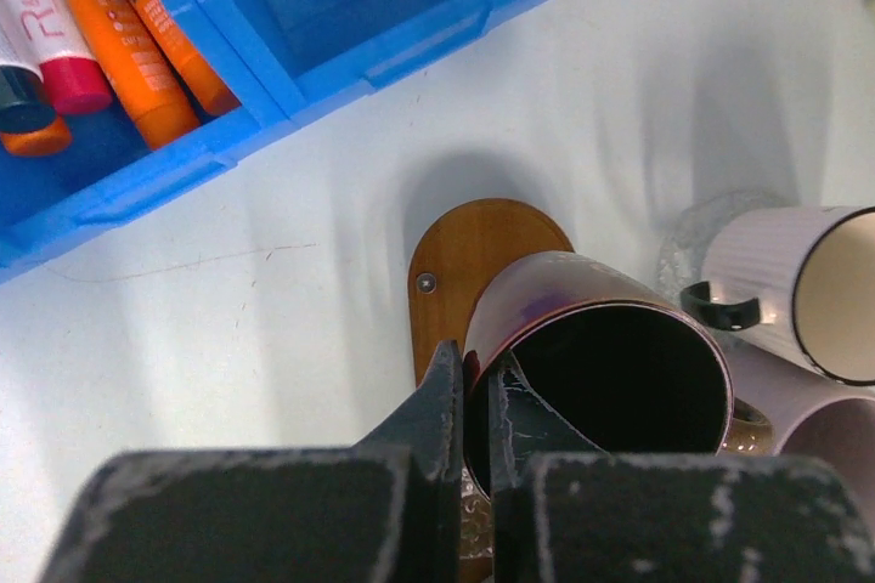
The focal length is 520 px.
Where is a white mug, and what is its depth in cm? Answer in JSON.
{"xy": [830, 284], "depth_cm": 28.5}
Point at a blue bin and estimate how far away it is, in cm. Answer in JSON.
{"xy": [89, 193], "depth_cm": 24.8}
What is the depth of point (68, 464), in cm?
32.0
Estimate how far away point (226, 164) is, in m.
0.27
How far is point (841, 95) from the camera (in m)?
0.34
